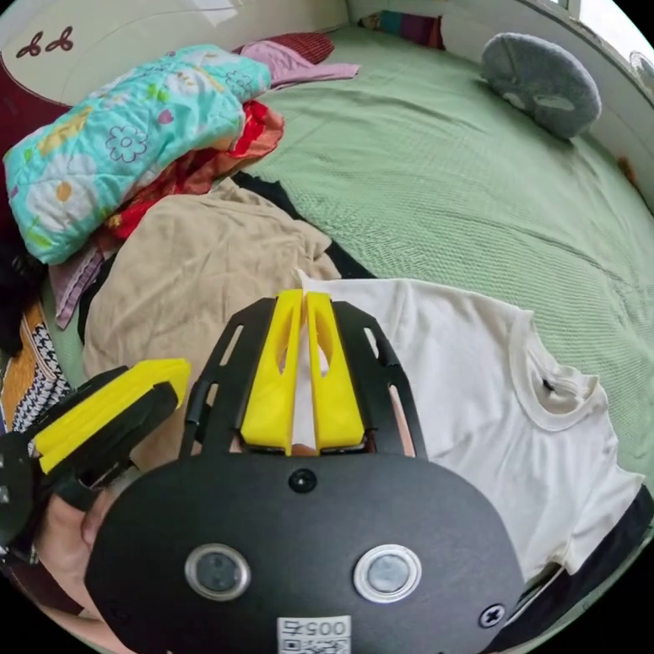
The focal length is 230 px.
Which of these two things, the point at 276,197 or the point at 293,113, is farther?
the point at 293,113

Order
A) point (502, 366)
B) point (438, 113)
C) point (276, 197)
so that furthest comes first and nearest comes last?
point (438, 113)
point (276, 197)
point (502, 366)

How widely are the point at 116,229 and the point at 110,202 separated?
54 millimetres

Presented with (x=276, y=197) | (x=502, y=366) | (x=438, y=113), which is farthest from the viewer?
(x=438, y=113)

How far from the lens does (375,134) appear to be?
337 millimetres

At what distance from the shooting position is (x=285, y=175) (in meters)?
0.33

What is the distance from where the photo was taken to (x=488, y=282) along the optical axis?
0.839 ft

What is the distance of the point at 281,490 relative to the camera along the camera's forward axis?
4.6 centimetres

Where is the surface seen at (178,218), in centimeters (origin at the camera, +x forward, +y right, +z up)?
(24.6, -19.3, 13.7)

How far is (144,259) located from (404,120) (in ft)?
1.73

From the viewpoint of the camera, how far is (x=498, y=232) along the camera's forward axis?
270 mm

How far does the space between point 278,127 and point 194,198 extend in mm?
255

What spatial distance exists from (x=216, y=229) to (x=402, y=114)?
45.2 centimetres

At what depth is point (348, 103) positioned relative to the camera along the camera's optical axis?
369 mm

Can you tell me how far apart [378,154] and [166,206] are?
346 millimetres

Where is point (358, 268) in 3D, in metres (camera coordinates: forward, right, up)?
(0.258, 0.036, 0.065)

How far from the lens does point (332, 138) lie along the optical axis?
1.127 ft

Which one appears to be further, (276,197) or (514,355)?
(276,197)

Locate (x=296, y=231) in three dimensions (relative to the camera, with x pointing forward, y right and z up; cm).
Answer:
(23.3, -3.2, 10.0)

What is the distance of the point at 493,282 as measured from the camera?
0.26 meters

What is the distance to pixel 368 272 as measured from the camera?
0.26 meters

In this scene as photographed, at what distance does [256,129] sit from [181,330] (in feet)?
1.41

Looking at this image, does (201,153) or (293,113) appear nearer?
(201,153)
